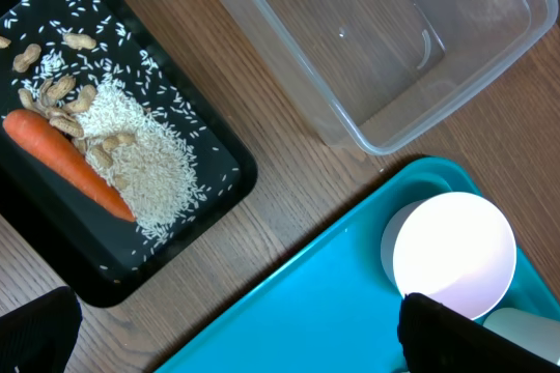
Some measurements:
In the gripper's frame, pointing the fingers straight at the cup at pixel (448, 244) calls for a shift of 0.207 metres to the right and 0.125 metres down.
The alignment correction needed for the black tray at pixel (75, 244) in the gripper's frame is 0.153 metres to the left and 0.111 metres down.
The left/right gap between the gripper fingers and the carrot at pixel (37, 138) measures 0.169 metres to the left.
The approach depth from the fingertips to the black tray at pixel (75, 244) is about 0.184 metres.
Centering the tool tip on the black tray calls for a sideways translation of 0.153 metres to the left.
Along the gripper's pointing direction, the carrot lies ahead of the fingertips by 0.198 metres.
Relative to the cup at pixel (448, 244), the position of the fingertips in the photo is lower.
